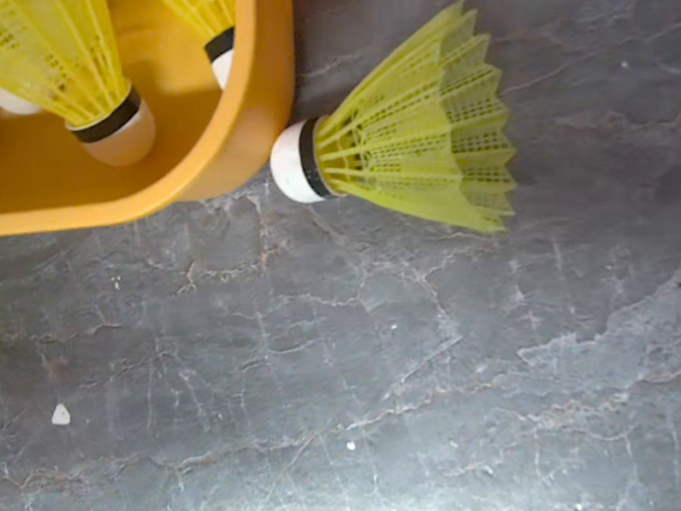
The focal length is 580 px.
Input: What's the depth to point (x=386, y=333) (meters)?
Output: Close to 0.213 m.
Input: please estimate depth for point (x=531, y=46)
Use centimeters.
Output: That's 19.5 cm.
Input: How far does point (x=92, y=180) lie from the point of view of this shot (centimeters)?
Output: 23.6 cm, roughly.
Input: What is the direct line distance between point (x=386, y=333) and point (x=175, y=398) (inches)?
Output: Roughly 3.6 in in a straight line.
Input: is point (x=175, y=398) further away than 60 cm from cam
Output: no
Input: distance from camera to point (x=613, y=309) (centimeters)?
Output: Depth: 19.0 cm.
